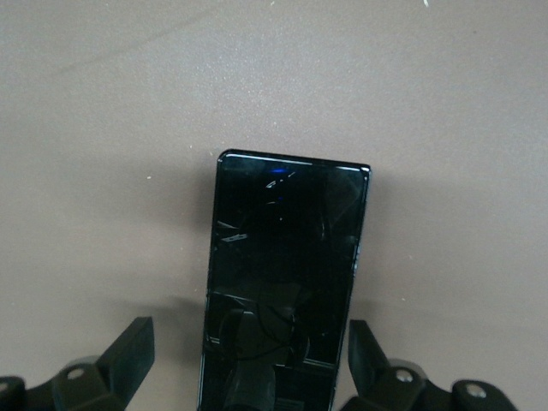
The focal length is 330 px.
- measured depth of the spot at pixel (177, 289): 18cm
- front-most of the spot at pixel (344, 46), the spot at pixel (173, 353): the spot at pixel (344, 46)
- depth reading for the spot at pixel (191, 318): 18cm
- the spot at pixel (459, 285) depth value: 17cm
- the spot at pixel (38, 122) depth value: 16cm
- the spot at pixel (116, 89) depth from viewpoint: 16cm
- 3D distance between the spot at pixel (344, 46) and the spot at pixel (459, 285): 13cm
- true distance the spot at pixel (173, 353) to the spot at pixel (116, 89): 14cm
